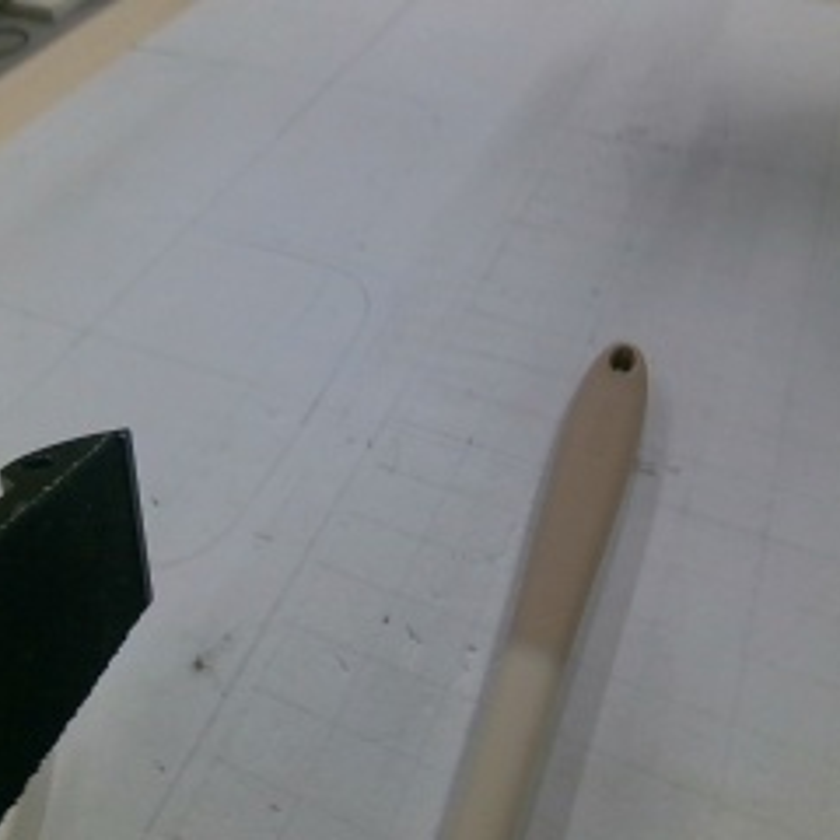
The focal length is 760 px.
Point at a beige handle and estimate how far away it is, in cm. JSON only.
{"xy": [593, 463], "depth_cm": 23.0}
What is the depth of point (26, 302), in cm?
30.3
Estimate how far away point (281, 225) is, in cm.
33.2
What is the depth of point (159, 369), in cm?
27.8
